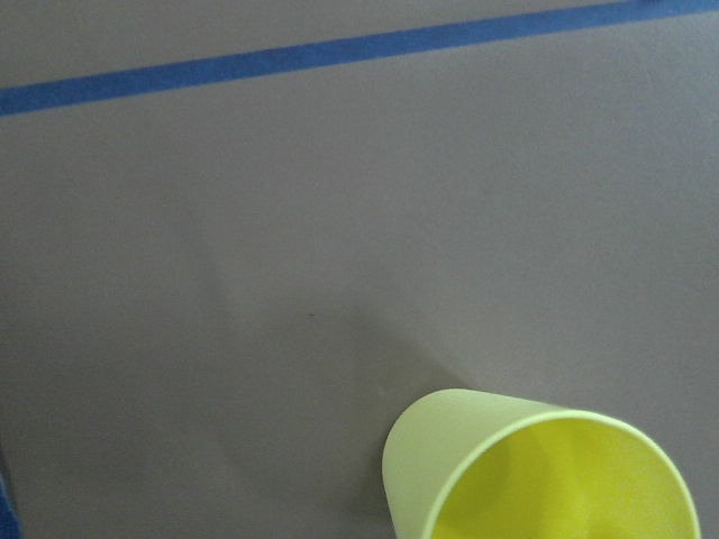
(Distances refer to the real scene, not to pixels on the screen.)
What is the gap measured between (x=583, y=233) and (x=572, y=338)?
4.4cm

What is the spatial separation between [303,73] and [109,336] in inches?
4.76

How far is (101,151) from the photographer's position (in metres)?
0.188

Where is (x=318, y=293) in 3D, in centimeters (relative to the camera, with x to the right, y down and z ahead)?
(-1.6, 0.8, 19.8)

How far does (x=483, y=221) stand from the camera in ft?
0.690

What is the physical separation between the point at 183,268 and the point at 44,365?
5.8 cm

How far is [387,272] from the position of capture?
203 millimetres

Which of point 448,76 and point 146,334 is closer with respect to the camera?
point 146,334

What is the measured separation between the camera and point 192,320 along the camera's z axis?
0.191 meters

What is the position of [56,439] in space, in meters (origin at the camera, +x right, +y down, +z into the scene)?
(-0.106, 0.059, 0.183)

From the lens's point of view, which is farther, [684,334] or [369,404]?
[684,334]

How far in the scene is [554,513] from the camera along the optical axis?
18.9cm

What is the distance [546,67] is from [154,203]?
0.166m

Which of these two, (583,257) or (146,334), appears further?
(583,257)

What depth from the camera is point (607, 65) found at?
22.1cm

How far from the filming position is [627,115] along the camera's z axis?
0.222 m

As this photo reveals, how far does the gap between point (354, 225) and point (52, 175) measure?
109 mm

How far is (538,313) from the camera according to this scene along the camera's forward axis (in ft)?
0.699

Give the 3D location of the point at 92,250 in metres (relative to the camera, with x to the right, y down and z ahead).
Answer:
(-0.095, -0.008, 0.186)

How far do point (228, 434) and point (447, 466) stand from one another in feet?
0.292

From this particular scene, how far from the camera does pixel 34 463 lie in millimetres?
181
